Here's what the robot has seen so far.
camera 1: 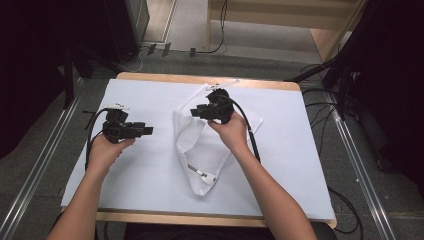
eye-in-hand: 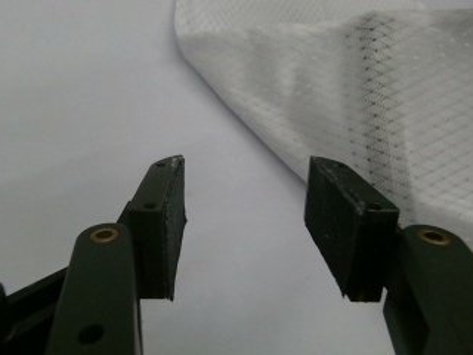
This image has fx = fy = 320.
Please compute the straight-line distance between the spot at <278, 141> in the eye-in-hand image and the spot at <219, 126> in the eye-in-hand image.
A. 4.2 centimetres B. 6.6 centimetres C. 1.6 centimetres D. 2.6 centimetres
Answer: A
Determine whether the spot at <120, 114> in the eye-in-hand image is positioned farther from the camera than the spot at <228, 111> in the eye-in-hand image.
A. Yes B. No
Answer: B
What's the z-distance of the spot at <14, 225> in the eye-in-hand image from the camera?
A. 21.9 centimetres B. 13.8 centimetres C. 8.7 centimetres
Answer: B
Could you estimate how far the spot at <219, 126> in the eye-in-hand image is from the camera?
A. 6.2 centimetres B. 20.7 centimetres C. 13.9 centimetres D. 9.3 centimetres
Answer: B
